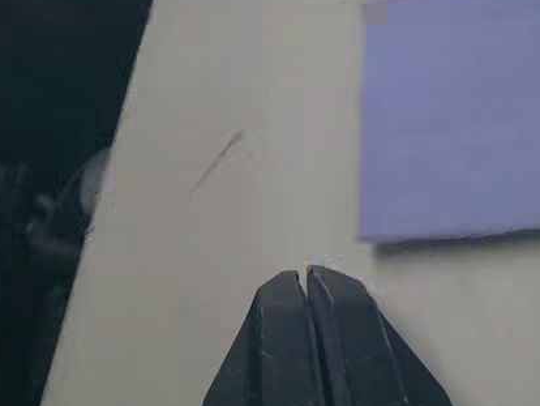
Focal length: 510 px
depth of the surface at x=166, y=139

about 145mm

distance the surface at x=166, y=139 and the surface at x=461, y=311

about 92mm

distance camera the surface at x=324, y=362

about 67mm

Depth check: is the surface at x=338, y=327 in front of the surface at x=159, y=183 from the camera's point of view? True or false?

true

